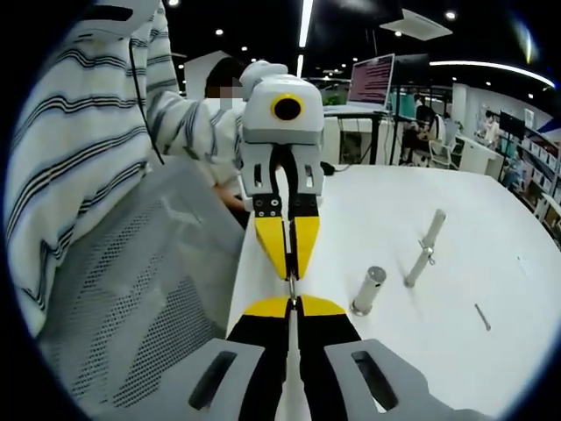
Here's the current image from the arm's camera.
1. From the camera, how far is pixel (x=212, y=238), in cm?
25.7 cm
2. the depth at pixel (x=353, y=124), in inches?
65.5 in
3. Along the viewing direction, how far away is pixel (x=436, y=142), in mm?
1563 mm
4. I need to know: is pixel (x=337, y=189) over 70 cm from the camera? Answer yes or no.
no
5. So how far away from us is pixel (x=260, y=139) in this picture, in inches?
6.5 in
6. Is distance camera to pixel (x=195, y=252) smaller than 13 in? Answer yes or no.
yes
